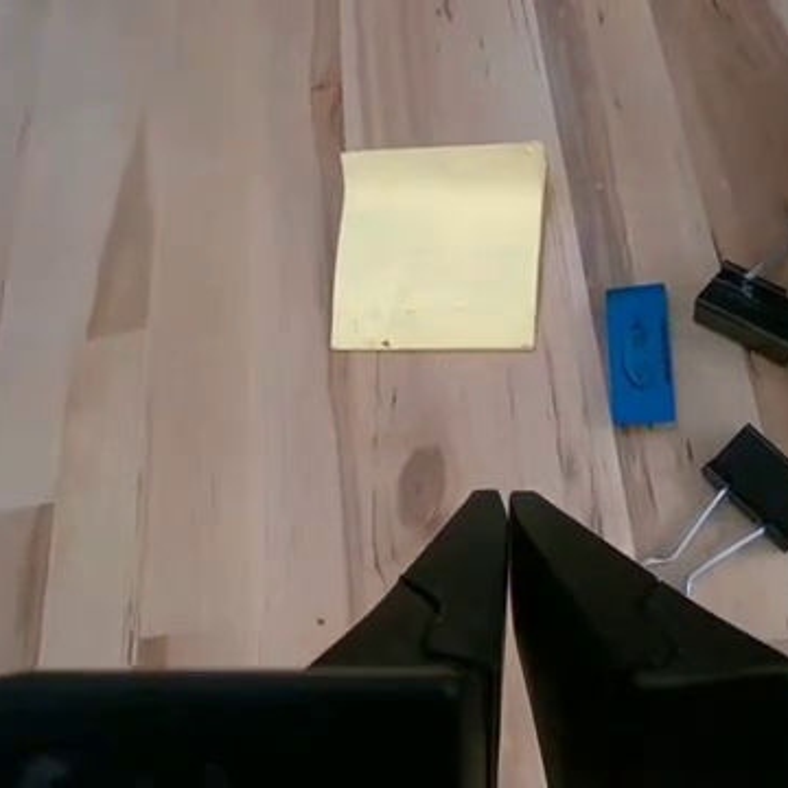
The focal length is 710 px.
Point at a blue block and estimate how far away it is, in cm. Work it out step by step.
Position in the image: (640, 353)
Edge pixels: (604, 358), (670, 353)
Apparent size = sqrt((670 - 604)^2 + (358 - 353)^2) = 66 px
True size ≈ 2.0 cm
Distance from the camera = focal length * true size / apparent size = 710 * 2.0 / 66 = 21.5 cm
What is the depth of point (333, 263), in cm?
28.3
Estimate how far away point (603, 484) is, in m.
0.223
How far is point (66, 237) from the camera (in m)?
0.332
